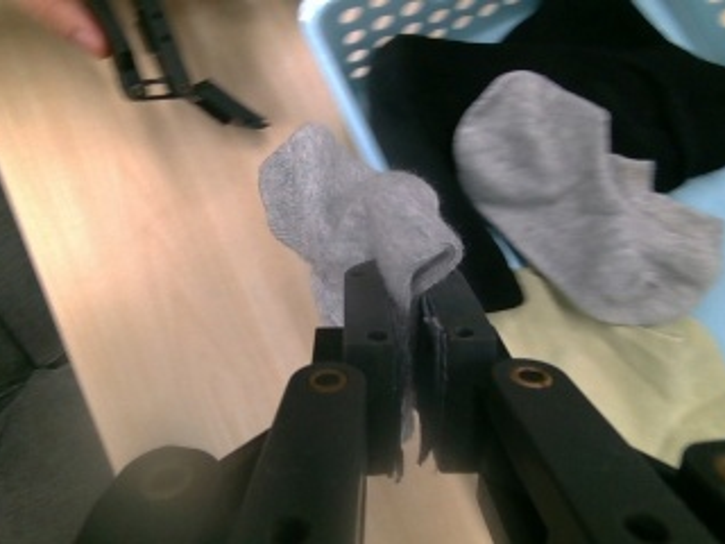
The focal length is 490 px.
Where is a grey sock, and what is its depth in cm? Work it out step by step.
Position in the image: (621, 245)
Opposite edges: (478, 99), (690, 306)
Size in pixels = √((690 − 478)² + (306 − 99)²) = 296 px
Actual size ≈ 14.5 cm
Distance = focal length × actual size ÷ size in pixels = 490 × 14.5 ÷ 296 = 24.0 cm
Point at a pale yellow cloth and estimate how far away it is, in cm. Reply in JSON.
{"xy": [646, 370], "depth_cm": 24.4}
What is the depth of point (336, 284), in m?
0.163
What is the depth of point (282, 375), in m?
0.271
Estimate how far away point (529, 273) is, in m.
0.256
